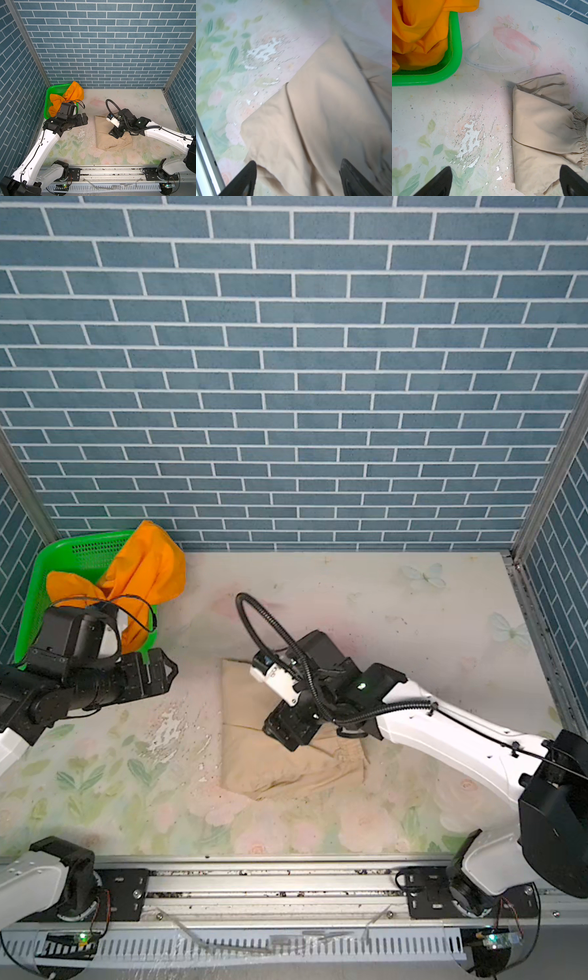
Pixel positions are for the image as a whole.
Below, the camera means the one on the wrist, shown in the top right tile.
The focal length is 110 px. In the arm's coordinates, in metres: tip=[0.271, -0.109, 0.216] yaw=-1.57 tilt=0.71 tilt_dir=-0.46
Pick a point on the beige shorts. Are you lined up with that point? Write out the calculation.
Beige shorts: at (539, 127)
Where the gripper would land if it went straight down: (475, 140)
Gap right in the picture: about 0.152 m
Gap up in the picture: about 0.030 m
Picture right, in the arm's axes = (cos(yaw), sin(yaw)) = (cos(-1.57), sin(-1.57)) = (0.001, -1.000)
Picture up, in the arm's axes = (-sin(yaw), cos(yaw)) = (1.000, 0.001)
Move = gap right * picture right + gap up * picture up = 0.152 * (0.001, -1.000) + 0.030 * (1.000, 0.001) = (0.030, -0.152) m
New position = tip + move = (0.271, -0.109) + (0.030, -0.152) = (0.301, -0.261) m
Distance to move = sqrt(0.030^2 + (-0.152)^2) = 0.155 m
Lined up (within 0.02 m)? 0.155 >= 0.02, so no
